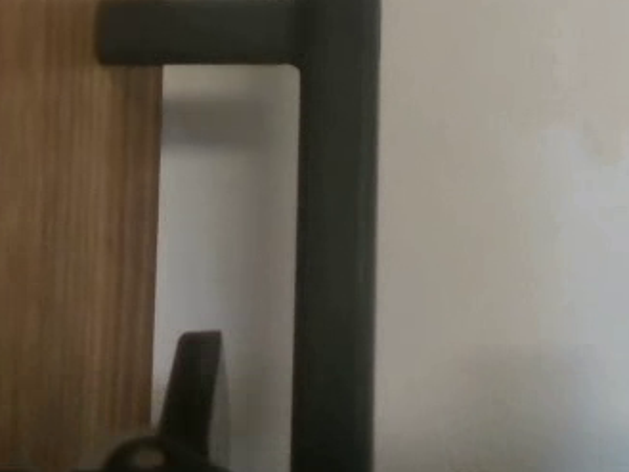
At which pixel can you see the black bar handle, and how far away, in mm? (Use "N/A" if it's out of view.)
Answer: 337,199, 208mm
